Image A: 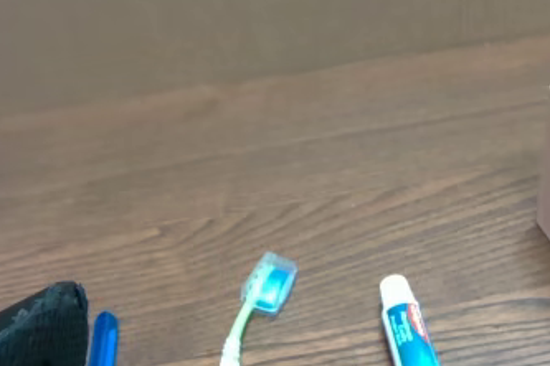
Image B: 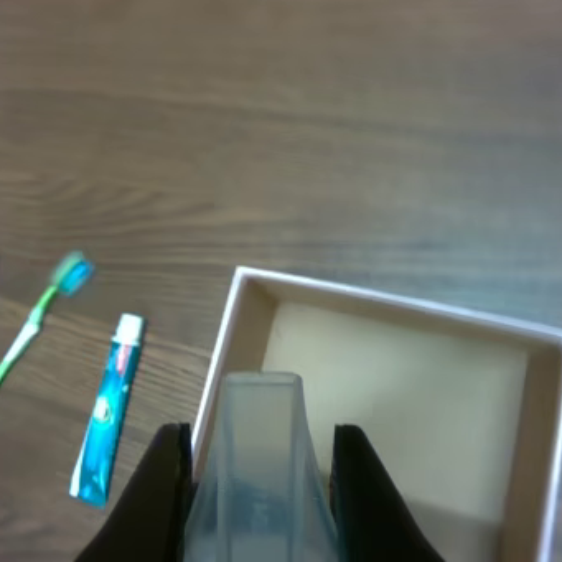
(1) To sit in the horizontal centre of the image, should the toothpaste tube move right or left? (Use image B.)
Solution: Right
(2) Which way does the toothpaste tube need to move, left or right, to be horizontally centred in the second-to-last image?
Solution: Left
